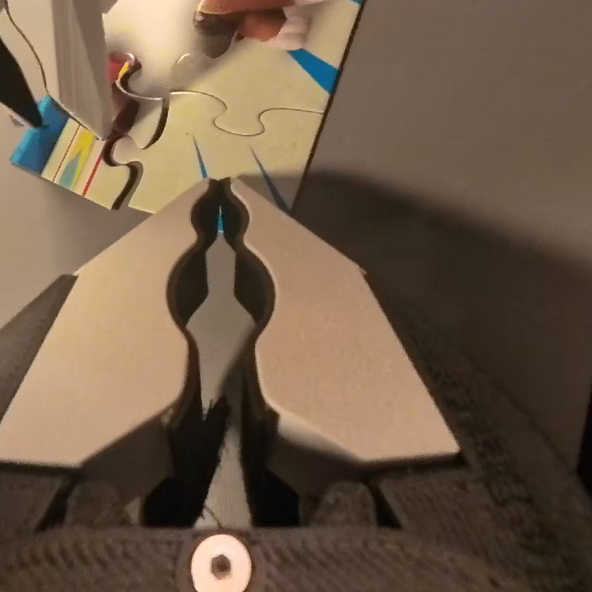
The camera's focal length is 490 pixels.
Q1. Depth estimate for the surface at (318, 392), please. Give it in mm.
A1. 77 millimeters

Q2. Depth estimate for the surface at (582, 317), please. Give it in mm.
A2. 128 millimeters

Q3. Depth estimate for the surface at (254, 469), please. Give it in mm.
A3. 140 millimeters

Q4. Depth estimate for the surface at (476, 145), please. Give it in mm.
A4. 139 millimeters

